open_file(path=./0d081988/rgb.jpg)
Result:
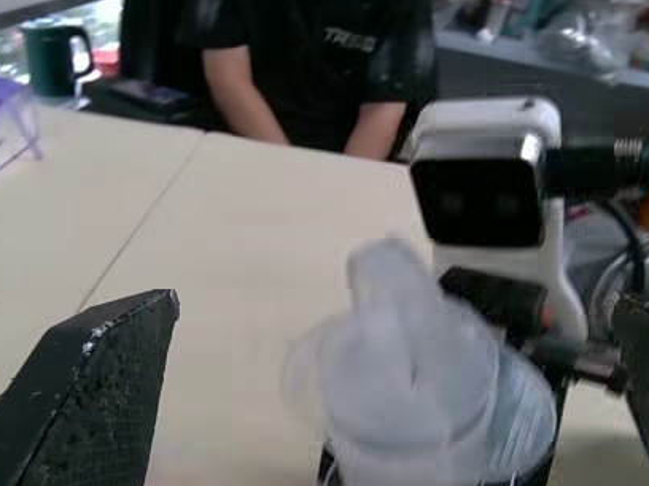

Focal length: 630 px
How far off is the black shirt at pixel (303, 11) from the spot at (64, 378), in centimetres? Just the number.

107.2

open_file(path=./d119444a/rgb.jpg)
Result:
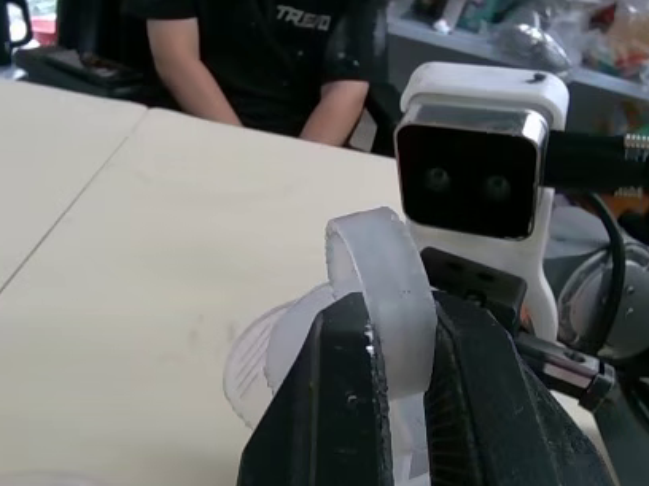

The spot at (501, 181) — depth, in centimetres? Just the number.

17.6

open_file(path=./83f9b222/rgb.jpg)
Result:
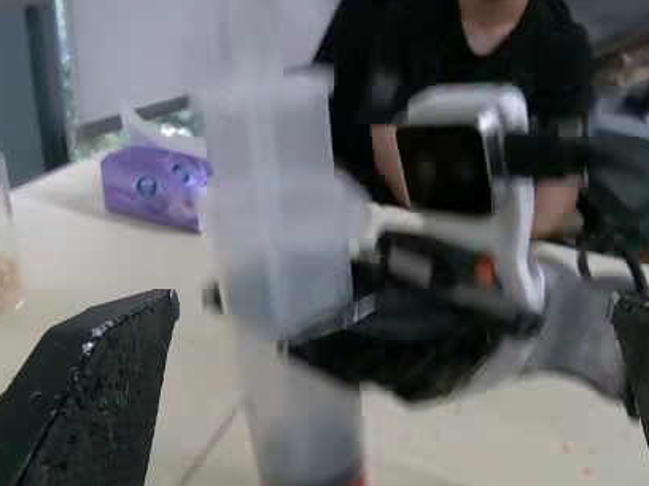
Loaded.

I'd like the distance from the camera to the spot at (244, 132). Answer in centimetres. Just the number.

16.4

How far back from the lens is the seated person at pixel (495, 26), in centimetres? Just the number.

108.1

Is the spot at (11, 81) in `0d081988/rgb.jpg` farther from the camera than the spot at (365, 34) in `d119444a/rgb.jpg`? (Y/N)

N

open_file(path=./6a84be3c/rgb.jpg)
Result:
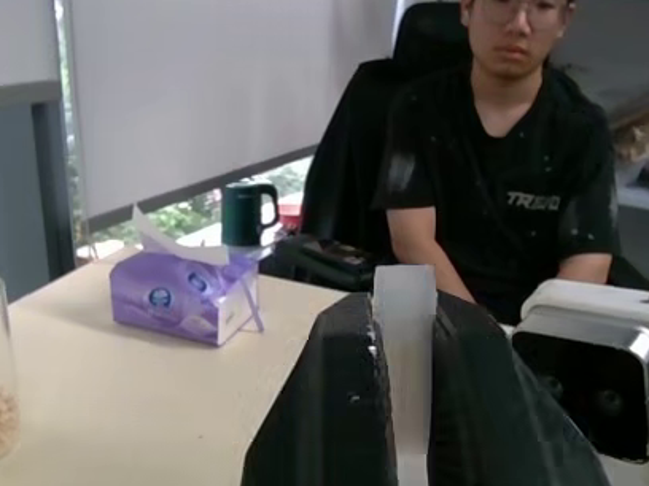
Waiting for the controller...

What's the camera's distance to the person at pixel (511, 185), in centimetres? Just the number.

106.9

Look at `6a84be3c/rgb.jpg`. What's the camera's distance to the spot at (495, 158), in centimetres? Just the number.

106.8

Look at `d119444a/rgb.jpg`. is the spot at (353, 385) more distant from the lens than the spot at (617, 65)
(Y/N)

N

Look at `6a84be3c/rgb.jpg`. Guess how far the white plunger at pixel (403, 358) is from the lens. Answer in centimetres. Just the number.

9.1

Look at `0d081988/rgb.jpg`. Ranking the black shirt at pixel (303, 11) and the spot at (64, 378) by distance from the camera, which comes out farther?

black shirt at pixel (303, 11)

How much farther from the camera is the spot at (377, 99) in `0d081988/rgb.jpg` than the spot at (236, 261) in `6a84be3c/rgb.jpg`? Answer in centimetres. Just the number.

46.2

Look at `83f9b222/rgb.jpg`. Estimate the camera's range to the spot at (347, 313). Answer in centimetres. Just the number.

18.8

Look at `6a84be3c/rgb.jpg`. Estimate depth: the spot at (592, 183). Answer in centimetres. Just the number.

106.3

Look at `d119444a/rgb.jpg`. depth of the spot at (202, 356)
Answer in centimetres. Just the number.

37.2

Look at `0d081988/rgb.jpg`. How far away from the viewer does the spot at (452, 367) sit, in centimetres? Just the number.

16.3

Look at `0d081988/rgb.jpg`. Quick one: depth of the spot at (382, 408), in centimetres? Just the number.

15.5

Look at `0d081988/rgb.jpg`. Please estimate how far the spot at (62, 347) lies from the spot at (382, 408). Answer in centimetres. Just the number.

9.8

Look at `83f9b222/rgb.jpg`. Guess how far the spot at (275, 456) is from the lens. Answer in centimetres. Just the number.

21.1

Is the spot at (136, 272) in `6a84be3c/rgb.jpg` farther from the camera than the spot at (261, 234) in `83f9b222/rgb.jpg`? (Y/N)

Y

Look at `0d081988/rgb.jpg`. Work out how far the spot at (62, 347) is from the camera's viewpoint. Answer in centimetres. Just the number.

7.3

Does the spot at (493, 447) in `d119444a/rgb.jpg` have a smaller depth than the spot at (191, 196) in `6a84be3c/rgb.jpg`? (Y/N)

Y

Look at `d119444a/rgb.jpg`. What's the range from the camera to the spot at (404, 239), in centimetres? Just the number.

10.0

